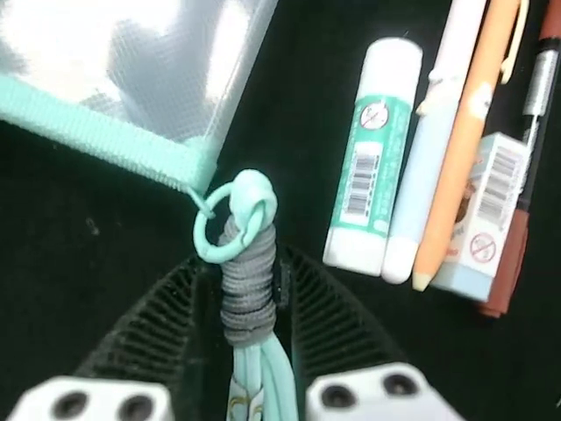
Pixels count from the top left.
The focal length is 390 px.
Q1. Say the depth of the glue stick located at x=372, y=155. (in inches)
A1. Seen from the camera, the glue stick located at x=372, y=155 lies at a depth of 5.3 inches.

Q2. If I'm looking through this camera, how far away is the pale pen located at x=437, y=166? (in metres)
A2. In camera coordinates, the pale pen located at x=437, y=166 has a depth of 0.144 metres.

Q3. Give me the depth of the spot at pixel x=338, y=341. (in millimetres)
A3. The distance from the camera to the spot at pixel x=338, y=341 is 93 millimetres.

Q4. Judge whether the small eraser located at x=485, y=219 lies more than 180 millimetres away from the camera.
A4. No.

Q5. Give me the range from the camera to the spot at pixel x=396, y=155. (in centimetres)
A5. In this image, the depth of the spot at pixel x=396, y=155 is roughly 13.7 centimetres.

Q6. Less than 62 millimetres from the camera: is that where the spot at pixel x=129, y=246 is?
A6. No.

